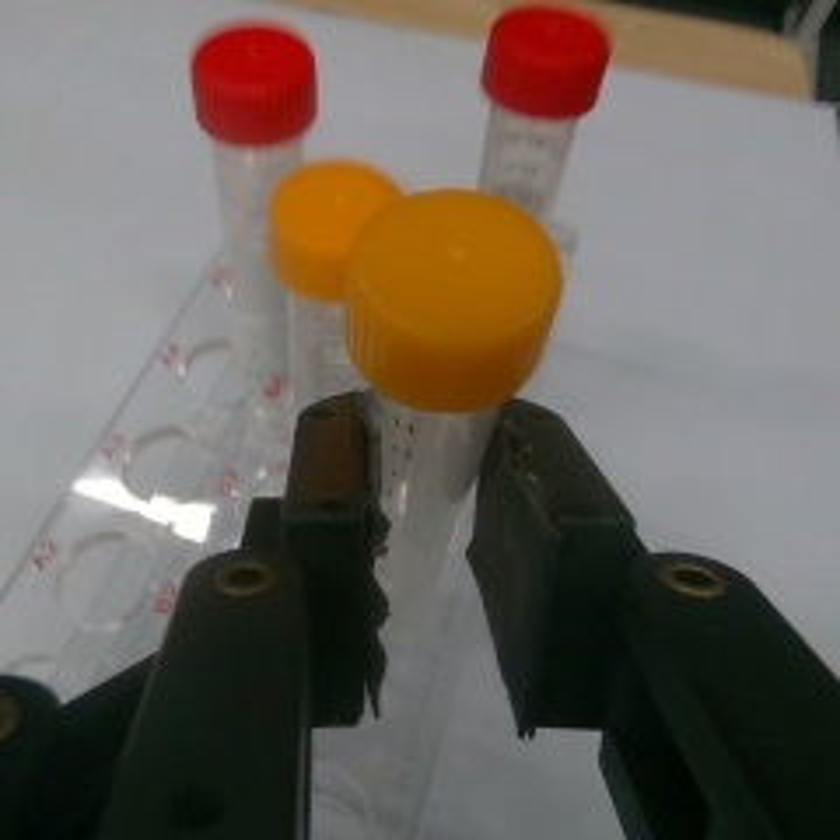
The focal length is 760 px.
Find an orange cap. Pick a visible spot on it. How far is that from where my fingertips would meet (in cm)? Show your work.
Where the fingertips would meet: at (409, 464), depth ≈ 11.2 cm
Orange cap: at (456, 264), depth ≈ 5.8 cm
Ahead = object depth − fingertip depth = 5.8 − 11.2 = -5.4 cm
Right of the fingertips ≈ -0.1 cm
Down from the fingertips ≈ -1.8 cm
Straight-line distance = √(ahead² + right² + down²) = √((-5.4)² + (-0.1)² + (-1.8)²) = 5.7 cm
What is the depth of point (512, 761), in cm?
18.2
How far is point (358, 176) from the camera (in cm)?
11.5
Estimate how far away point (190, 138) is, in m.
0.311
